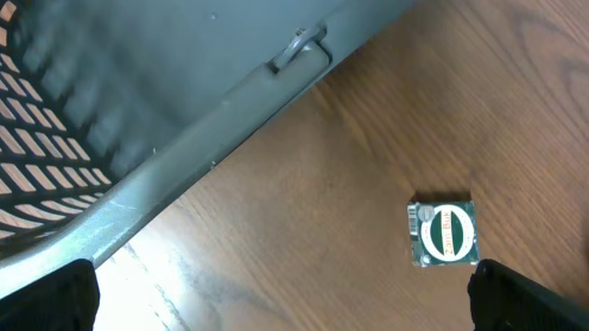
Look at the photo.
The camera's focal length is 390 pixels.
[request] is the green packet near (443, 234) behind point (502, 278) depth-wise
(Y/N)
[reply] Y
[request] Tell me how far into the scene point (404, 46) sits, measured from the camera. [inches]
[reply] 17.2 in
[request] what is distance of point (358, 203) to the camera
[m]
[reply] 0.409 m
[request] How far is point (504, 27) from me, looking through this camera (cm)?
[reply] 45.6 cm
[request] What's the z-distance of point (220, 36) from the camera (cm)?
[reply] 40.0 cm
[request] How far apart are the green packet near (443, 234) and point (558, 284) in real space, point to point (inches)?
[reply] 6.0 in
